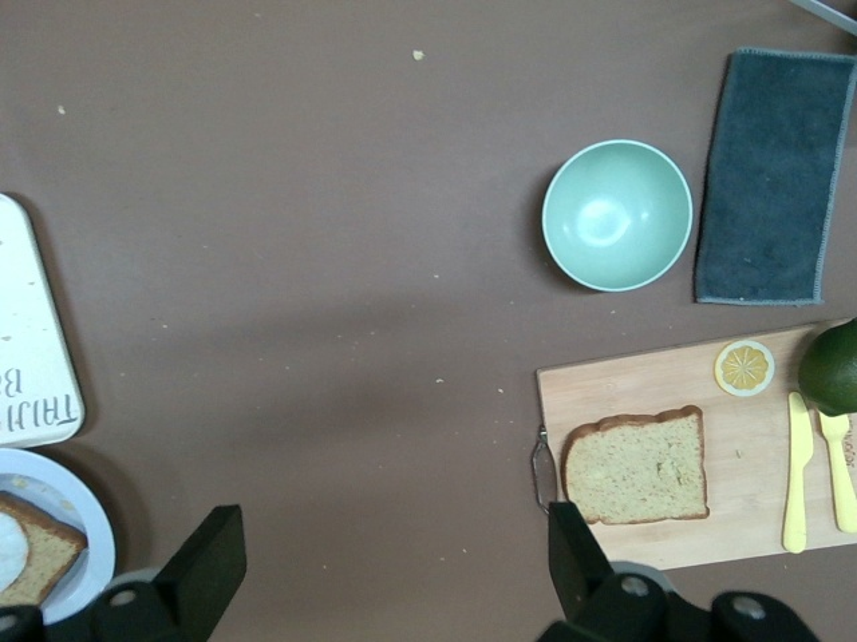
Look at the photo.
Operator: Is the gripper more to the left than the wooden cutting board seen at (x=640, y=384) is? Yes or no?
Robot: yes
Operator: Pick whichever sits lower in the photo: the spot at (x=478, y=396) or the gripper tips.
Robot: the gripper tips
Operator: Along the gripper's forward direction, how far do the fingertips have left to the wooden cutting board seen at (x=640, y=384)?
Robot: 14.0 inches
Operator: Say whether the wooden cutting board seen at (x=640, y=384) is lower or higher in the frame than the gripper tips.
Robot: higher
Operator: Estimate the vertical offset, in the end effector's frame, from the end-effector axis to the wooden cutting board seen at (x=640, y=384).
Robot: down: 1.7 inches
